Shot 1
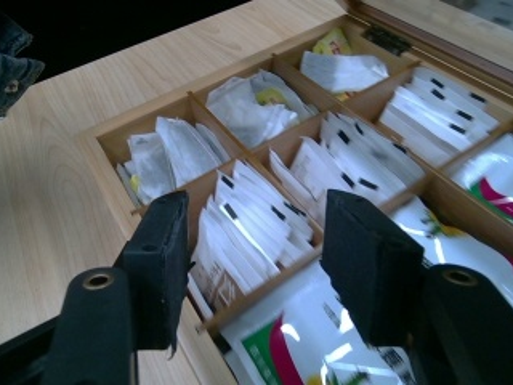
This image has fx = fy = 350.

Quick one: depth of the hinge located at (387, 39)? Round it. about 0.26 m
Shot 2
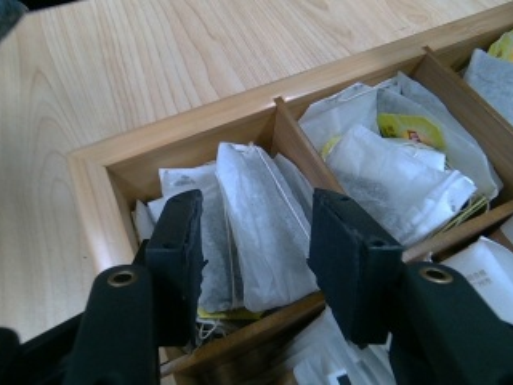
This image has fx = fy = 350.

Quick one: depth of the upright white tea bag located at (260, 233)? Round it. about 0.11 m
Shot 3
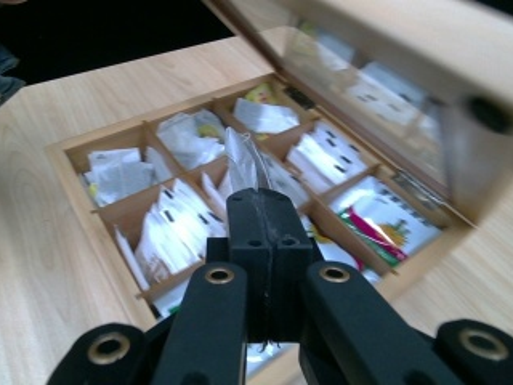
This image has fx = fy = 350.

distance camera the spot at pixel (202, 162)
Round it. about 0.27 m
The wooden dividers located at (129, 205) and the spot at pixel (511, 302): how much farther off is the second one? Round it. about 0.08 m
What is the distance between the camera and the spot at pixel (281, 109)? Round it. about 0.33 m
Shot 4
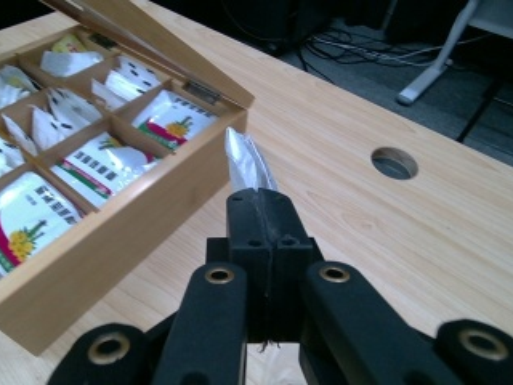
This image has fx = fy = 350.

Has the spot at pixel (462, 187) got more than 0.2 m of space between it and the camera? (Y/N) Y
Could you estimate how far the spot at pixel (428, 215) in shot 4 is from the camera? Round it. about 0.34 m
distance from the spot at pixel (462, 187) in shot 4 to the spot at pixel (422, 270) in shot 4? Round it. about 0.12 m
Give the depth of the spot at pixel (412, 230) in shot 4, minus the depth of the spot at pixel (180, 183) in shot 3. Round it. 0.08 m
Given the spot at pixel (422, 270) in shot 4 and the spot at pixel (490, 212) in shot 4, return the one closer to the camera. the spot at pixel (422, 270) in shot 4
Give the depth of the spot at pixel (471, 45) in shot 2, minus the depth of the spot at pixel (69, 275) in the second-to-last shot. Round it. -0.11 m
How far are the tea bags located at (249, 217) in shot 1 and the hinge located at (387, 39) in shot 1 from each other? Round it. about 0.18 m
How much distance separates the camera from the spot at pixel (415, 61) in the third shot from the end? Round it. about 0.15 m
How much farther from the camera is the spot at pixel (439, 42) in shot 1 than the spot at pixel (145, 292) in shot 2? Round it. 0.17 m
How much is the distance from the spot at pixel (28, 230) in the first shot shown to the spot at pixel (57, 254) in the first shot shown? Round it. about 0.04 m
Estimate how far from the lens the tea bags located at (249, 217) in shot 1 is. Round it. about 0.17 m
